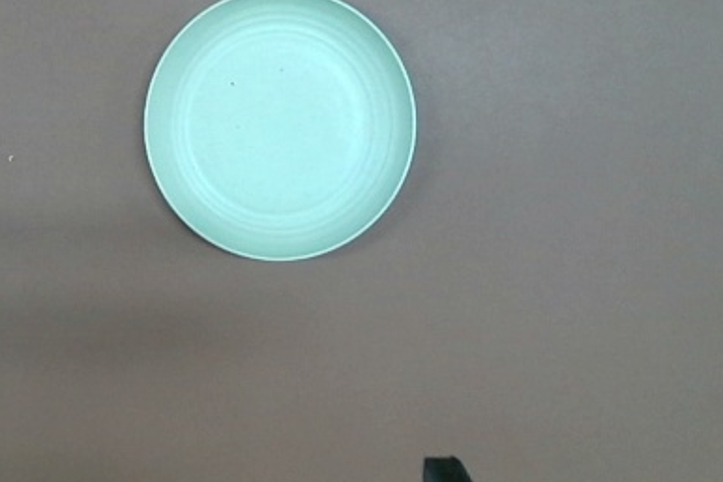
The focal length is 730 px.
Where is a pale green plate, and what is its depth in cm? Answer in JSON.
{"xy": [280, 107], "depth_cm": 62.0}
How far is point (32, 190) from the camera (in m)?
0.639
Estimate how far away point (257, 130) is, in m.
0.622
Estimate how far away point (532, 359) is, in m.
0.639
